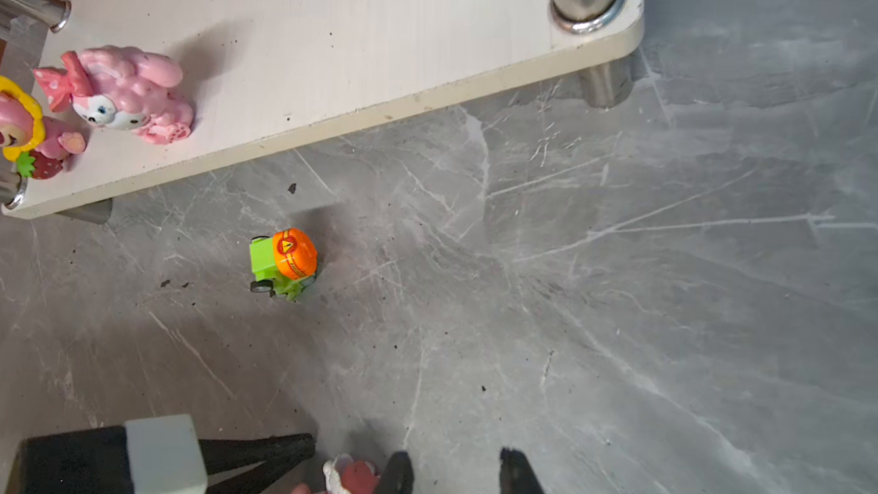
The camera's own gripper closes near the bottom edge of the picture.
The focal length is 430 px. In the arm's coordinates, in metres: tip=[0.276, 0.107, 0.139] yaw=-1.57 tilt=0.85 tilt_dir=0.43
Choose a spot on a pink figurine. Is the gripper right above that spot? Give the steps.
Pink figurine: at (117, 82)
Spot straight below the gripper: (566, 411)
Gap right in the image: about -0.199 m
Gap up in the image: about 0.155 m
Image right, in the arm's axes = (cos(yaw), sin(yaw)) = (cos(-1.57), sin(-1.57)) = (0.001, -1.000)
Image up, in the arm's axes = (-sin(yaw), cos(yaw)) = (1.000, 0.001)
Move = gap right * image right + gap up * image up = -0.199 * (0.001, -1.000) + 0.155 * (1.000, 0.001) = (0.155, 0.199) m
Goal = tip + move = (0.276, 0.107) + (0.155, 0.199) = (0.431, 0.306) m
Length of the move = sqrt(0.155^2 + 0.199^2) = 0.252 m
Lined up (within 0.02 m)? 0.252 >= 0.02, so no
